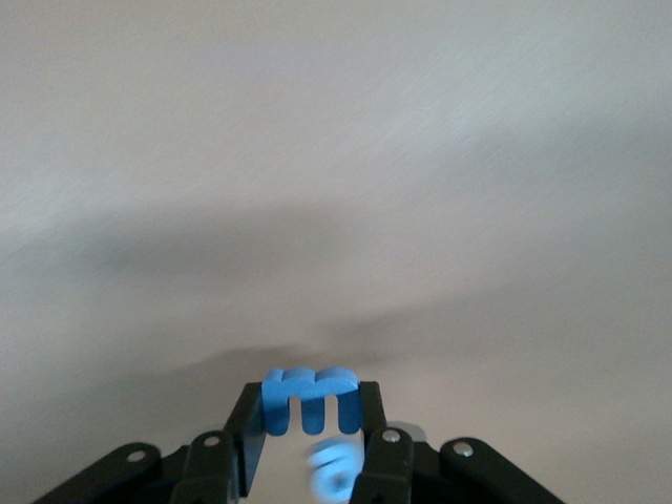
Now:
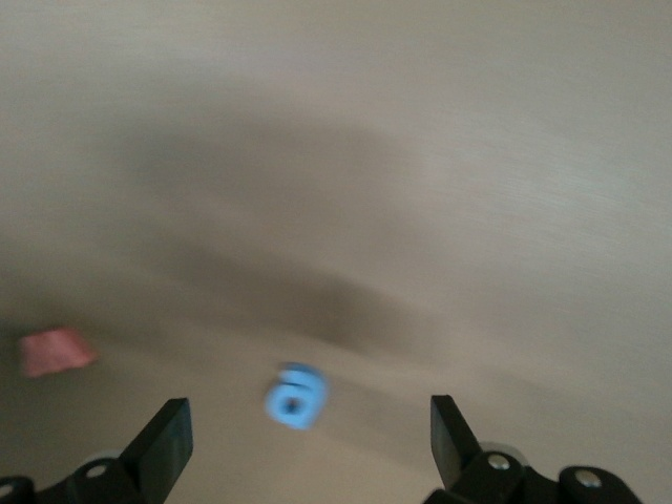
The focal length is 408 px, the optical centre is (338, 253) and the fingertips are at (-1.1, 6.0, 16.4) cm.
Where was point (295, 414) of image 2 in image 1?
[346, 487]
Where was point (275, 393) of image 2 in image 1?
[318, 476]
